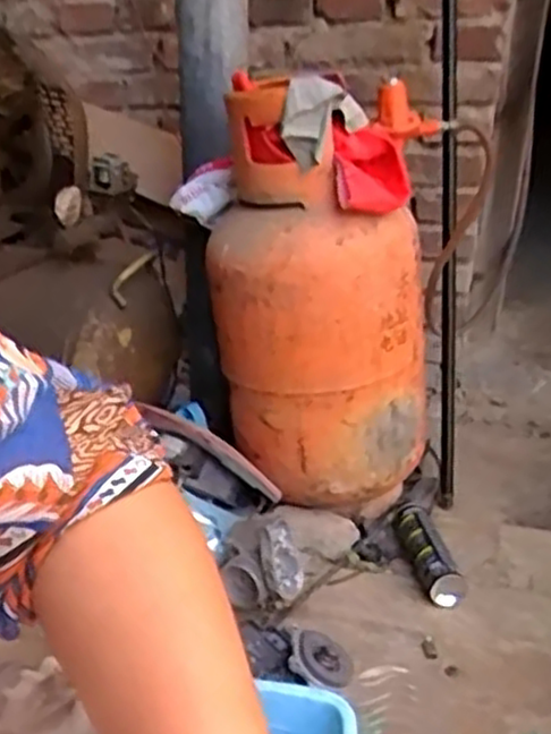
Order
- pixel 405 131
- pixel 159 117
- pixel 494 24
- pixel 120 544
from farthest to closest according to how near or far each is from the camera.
pixel 159 117 → pixel 494 24 → pixel 405 131 → pixel 120 544

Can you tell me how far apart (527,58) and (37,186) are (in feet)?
2.820

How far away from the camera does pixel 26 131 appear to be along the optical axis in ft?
4.350

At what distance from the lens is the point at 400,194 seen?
108.7 cm

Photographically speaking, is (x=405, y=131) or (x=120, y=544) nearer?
(x=120, y=544)

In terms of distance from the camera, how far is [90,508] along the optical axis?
0.303 meters

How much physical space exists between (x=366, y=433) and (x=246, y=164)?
414mm

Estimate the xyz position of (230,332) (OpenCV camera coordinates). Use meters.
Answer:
(-0.067, -0.049, 1.192)

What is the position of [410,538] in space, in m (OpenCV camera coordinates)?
(0.202, 0.258, 1.201)

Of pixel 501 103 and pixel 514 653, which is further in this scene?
pixel 501 103

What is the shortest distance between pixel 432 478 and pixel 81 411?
1119 mm

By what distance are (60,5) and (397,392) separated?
0.975m

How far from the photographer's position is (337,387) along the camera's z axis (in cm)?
115.9

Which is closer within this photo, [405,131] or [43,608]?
[43,608]

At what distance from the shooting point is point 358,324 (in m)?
1.133

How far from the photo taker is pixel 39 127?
133.8cm

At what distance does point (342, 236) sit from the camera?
1.083 metres

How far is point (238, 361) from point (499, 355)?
0.633 metres

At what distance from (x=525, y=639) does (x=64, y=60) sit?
1301mm

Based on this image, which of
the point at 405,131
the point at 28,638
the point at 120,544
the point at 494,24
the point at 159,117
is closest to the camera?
the point at 120,544

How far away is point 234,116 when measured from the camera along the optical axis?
1.124 metres

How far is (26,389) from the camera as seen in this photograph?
30.3 centimetres

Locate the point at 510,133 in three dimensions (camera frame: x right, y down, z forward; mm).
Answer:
(411, -408, 1508)
